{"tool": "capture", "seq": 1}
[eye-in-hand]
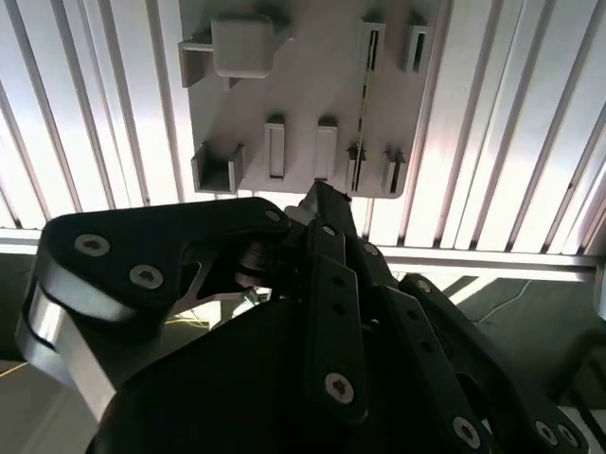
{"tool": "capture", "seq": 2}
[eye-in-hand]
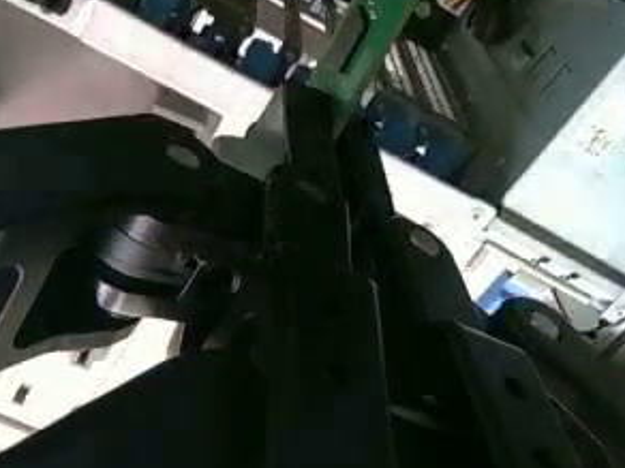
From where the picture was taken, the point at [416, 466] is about 9.1 centimetres away.
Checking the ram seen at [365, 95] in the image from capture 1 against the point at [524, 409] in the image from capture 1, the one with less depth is the point at [524, 409] in the image from capture 1.
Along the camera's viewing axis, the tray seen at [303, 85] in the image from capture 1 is 32.6 centimetres out.
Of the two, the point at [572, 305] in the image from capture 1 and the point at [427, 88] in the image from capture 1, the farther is the point at [572, 305] in the image from capture 1.
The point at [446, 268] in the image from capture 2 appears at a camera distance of 12.8 centimetres.
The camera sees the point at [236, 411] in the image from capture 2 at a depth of 8.5 centimetres.
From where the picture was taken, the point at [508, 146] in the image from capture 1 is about 35.2 centimetres away.
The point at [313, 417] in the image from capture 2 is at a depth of 7.9 centimetres.
